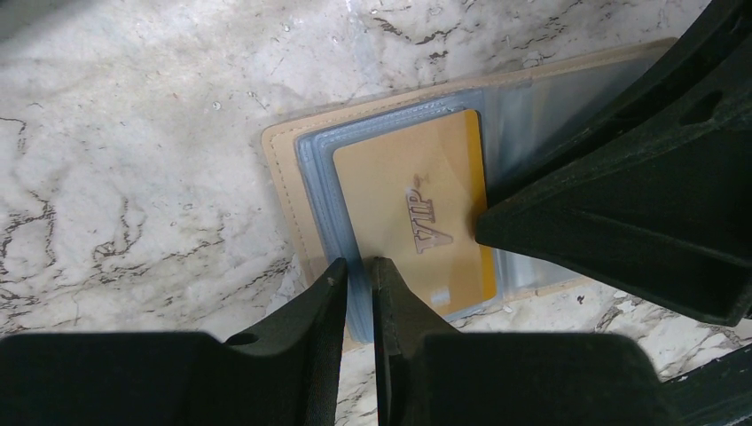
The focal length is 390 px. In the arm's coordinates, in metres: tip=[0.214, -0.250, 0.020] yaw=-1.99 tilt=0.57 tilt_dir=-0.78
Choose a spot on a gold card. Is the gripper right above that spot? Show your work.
Gold card: pixel (411, 170)
Spot straight below the gripper: (355, 251)
Error right in the picture: about 0.019 m
Error up in the picture: about 0.036 m
Picture right, in the arm's axes = (cos(yaw), sin(yaw)) = (cos(-1.99), sin(-1.99)) = (-0.407, -0.913)
Picture up, in the arm's axes = (-sin(yaw), cos(yaw)) = (0.913, -0.407)
Move = error right * picture right + error up * picture up = 0.019 * (-0.407, -0.913) + 0.036 * (0.913, -0.407) = (0.025, -0.032) m
New position = tip + move = (0.214, -0.250) + (0.025, -0.032) = (0.239, -0.282) m
Distance to move = sqrt(0.025^2 + (-0.032)^2) = 0.041 m
Lined up (within 0.02 m)? 0.041 >= 0.02, so no
